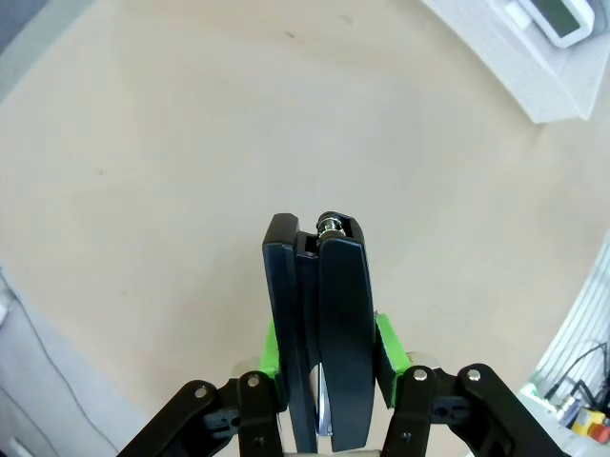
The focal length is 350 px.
Question: Tell me how far into the scene the slim black bar seen at (329,315) sits, measured from the camera.
1) 4.5 inches
2) 17.3 inches
3) 11.0 inches
4) 7.0 inches
Answer: 1

Question: Tell me how far into the scene the point at (327,420) sits, measured from the camera.
1) 9.6 inches
2) 5.1 inches
Answer: 2

Question: If you measured straight from the slim black bar seen at (329,315) to the point at (56,193) with a ruler, what would you get?
1) 16.6 inches
2) 9.9 inches
3) 3.5 inches
4) 5.9 inches
Answer: 2

Question: How far off is the point at (287,208) from whoever took this picture?
1) 7.0 inches
2) 4.7 inches
3) 10.4 inches
4) 15.5 inches
Answer: 3

